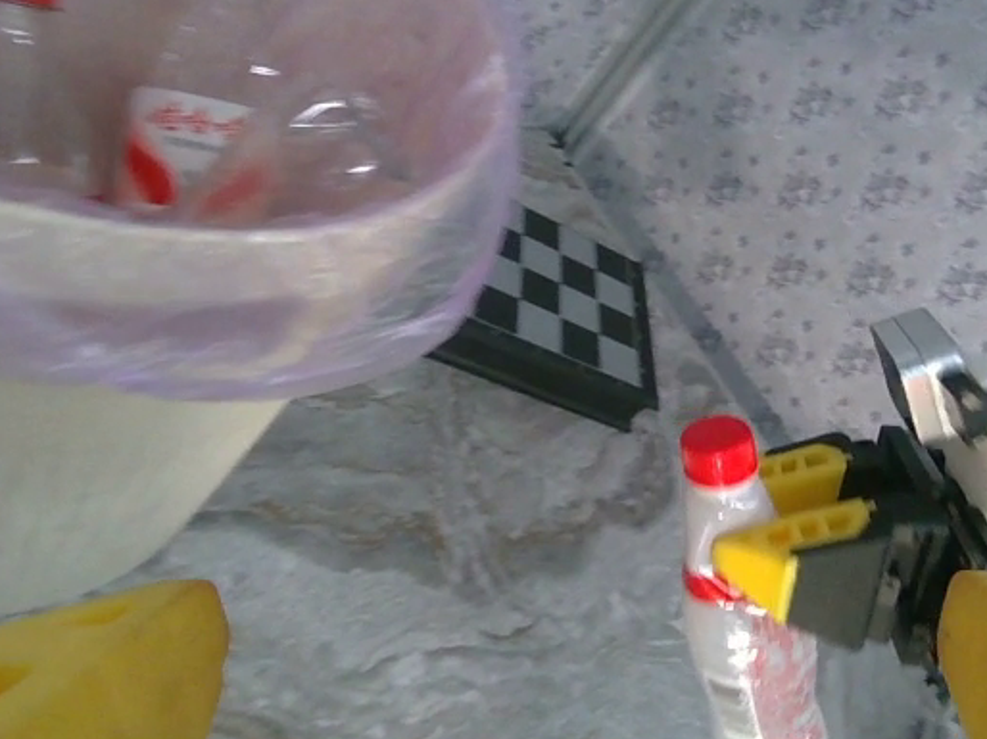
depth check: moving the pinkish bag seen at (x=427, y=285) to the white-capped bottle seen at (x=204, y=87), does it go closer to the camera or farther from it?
farther

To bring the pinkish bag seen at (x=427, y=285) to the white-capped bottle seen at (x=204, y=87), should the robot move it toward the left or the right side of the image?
left

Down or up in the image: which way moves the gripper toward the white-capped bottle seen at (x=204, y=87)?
up

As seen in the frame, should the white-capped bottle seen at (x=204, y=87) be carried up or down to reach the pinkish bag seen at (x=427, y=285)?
down

